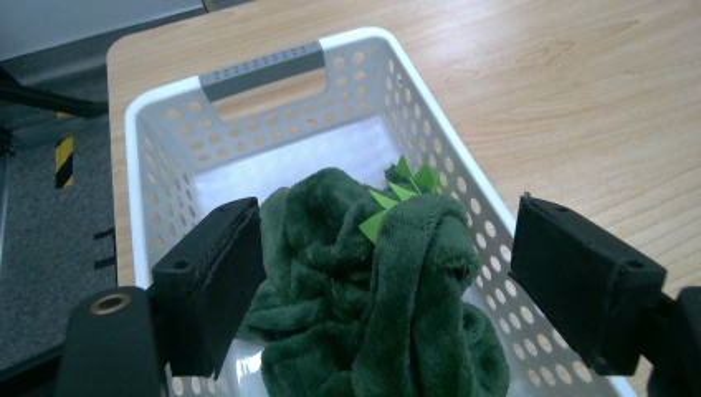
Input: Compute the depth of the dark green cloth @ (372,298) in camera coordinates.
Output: ~14.6 cm
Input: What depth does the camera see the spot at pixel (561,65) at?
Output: ~31.2 cm
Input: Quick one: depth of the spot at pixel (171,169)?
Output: ~23.6 cm
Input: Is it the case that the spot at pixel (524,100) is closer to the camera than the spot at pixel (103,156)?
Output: yes
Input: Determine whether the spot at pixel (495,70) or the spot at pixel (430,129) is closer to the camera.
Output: the spot at pixel (430,129)
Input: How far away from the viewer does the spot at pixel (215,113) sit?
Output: ~23.7 cm
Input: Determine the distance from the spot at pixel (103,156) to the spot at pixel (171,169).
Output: ~102.6 cm
